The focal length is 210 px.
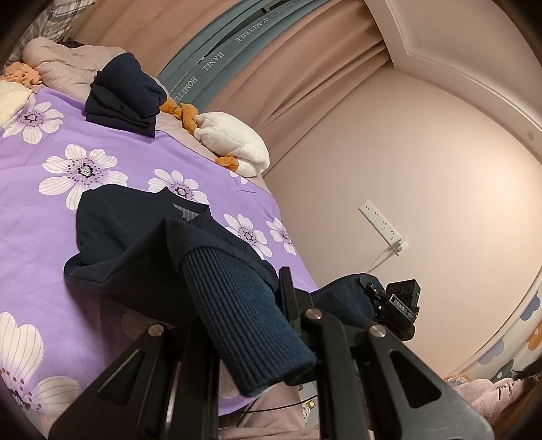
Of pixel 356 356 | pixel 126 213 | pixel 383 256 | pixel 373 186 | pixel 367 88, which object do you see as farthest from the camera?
pixel 367 88

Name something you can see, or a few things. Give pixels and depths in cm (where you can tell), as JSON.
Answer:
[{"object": "dark navy jacket", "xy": [135, 230], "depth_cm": 35.4}, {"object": "purple flowered bedspread", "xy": [37, 210]}, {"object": "white plush duck", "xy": [234, 141], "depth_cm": 94.1}, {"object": "wall socket", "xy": [382, 223], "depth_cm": 114.7}, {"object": "folded navy garment", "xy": [126, 94], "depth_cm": 46.8}]

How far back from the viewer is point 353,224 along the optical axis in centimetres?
125.9

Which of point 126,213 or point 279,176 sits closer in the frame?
point 126,213

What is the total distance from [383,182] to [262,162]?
2.642ft

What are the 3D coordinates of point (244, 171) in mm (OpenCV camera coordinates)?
(-132, -259, 1041)

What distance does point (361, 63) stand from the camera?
4.301 feet

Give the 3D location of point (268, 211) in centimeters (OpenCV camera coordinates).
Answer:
(-0.9, -5.6, 108.1)

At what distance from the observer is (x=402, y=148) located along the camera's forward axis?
1176 millimetres

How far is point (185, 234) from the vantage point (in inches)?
3.26

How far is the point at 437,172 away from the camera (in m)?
0.981

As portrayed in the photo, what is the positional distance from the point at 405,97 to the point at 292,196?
1.330 metres

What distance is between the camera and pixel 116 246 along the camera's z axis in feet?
0.952

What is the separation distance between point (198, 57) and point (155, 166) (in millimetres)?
968

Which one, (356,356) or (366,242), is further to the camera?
(366,242)

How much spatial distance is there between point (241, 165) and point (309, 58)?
43.34 inches

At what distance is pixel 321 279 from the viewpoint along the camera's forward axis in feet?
4.166

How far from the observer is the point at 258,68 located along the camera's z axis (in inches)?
47.03
